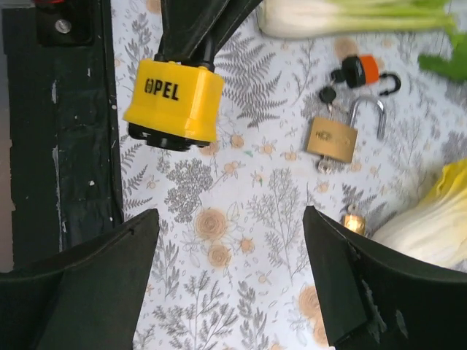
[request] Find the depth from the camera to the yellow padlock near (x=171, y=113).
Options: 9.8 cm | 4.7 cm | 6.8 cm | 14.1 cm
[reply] 14.1 cm
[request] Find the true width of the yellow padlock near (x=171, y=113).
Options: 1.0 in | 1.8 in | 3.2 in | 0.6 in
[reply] 1.8 in
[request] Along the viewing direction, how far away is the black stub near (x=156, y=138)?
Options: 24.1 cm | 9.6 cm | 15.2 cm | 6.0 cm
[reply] 15.2 cm
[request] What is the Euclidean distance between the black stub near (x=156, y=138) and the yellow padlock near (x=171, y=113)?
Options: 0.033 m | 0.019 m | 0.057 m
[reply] 0.019 m
